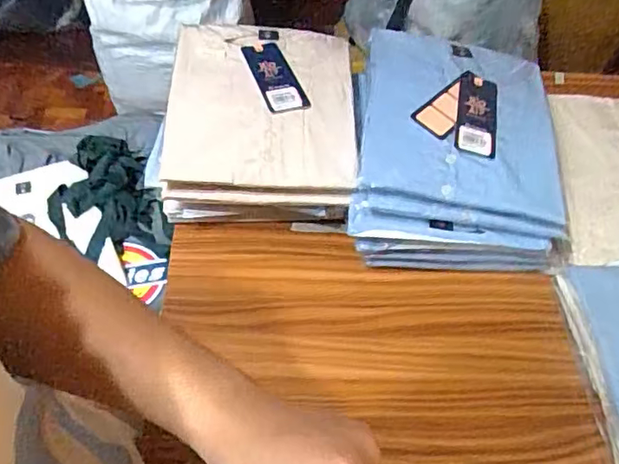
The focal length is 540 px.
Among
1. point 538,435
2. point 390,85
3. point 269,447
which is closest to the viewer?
point 269,447

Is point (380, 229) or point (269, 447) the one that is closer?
point (269, 447)

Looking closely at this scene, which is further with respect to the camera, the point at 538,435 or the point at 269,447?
the point at 538,435

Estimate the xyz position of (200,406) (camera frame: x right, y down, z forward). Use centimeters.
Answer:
(-6.5, 10.4, 32.1)

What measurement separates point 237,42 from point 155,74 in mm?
896

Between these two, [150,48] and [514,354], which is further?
[150,48]

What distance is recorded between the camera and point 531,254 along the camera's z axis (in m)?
0.585

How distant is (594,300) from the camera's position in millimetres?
571

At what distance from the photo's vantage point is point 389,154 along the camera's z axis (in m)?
0.543

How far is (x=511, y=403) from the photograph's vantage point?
55.3 cm

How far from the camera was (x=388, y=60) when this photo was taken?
0.629 meters

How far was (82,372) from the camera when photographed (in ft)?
1.104

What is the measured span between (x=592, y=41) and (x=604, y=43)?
3.3 cm

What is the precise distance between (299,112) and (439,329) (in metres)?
0.283

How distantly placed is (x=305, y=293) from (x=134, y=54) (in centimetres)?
106.6

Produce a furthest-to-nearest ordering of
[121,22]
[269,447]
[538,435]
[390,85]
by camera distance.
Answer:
[121,22], [390,85], [538,435], [269,447]

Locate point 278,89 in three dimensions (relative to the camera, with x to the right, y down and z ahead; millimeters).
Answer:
(-35, -160, 606)

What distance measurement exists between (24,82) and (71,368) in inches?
68.65

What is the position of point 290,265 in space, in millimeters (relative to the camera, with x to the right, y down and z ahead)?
(-21, 38, 620)

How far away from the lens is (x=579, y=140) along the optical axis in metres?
0.652

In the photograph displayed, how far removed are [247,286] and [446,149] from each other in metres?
0.260

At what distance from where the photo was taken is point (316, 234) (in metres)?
0.640

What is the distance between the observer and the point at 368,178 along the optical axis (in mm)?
536
